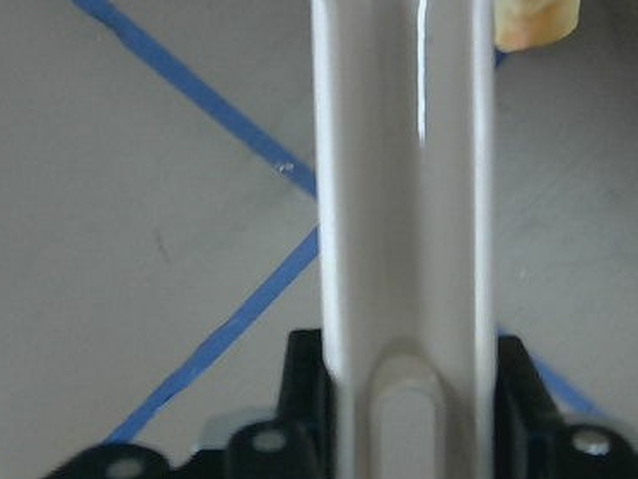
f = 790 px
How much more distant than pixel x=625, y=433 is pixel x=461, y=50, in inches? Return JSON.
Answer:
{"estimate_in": 1.2}
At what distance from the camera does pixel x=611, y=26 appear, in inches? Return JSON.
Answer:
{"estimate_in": 12.9}
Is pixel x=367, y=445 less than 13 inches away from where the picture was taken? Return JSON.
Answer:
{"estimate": true}
